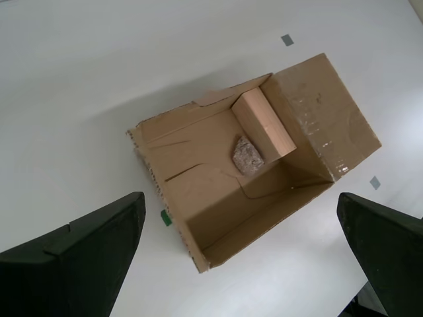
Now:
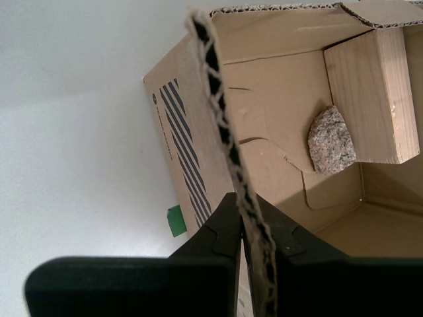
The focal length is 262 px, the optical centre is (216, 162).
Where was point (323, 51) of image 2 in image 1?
[231, 109]
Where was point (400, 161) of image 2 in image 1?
[281, 155]
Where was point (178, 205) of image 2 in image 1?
[164, 209]
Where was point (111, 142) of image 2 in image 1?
[123, 183]
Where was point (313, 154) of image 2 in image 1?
[237, 165]
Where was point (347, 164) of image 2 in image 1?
[258, 165]
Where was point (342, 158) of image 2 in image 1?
[253, 163]
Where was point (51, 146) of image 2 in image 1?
[97, 190]
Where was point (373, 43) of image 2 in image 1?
[243, 100]
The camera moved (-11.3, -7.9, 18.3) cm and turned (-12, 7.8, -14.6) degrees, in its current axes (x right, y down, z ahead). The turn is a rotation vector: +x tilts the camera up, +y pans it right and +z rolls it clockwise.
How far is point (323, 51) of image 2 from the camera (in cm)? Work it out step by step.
Same point in image 1: (231, 109)
Lens distortion: small
With the camera's turn undone = (231, 109) rotated by (12, -7.8, 14.6) degrees = (216, 51)
Shift in x = 216 - 323 = -107 px
Pixels from centre = 216 - 216 = 0 px
Depth = (focal length * move right - pixels from centre * move ahead) / shift = (262 * (-11.3) - 0 * 18.3) / (-107) = (-2960.6 - 0) / (-107) = -2960.6 / (-107) = 27.7 cm
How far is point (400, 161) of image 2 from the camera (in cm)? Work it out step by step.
Same point in image 1: (281, 155)
Lens distortion: small
With the camera's turn undone = (281, 155) rotated by (12, -7.8, 14.6) degrees = (252, 113)
Shift in x = 252 - 400 = -148 px
Pixels from centre = 252 - 216 = 36 px
Depth = (focal length * move right - pixels from centre * move ahead) / shift = (262 * (-11.3) - 36 * 18.3) / (-148) = (-2960.6 - 658.8) / (-148) = -3619.4 / (-148) = 24.5 cm
